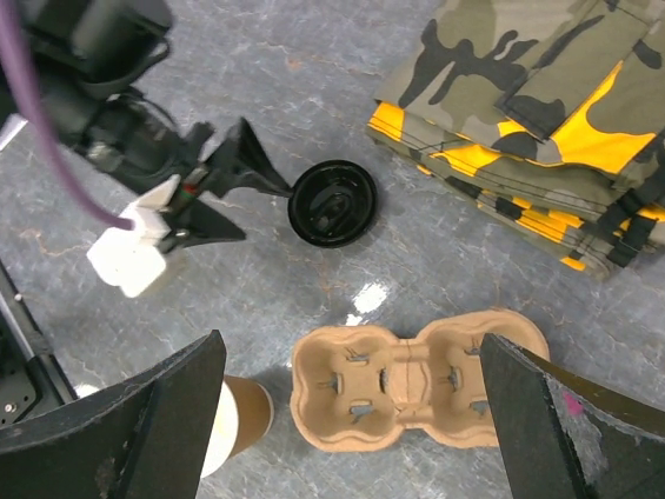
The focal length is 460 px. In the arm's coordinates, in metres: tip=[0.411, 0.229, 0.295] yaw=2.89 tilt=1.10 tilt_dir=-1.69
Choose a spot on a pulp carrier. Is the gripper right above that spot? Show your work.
Pulp carrier: at (413, 377)
Where the gripper would land: (431, 370)
Error right in the image: about -0.014 m
Error up in the image: about -0.006 m
Image right, in the arm's axes = (cos(yaw), sin(yaw)) = (cos(2.89), sin(2.89)) = (-0.969, 0.249)
Image up, in the arm's axes = (-sin(yaw), cos(yaw)) = (-0.249, -0.969)
Move = error right * image right + error up * image up = -0.014 * (-0.969, 0.249) + (-0.006) * (-0.249, -0.969) = (0.015, 0.002) m
Target = tip + move = (0.411, 0.229) + (0.015, 0.002) = (0.426, 0.231) m
Length of the move = sqrt(0.015^2 + 0.002^2) = 0.015 m
Lined up (within 0.02 m)? 0.015 < 0.02, so yes
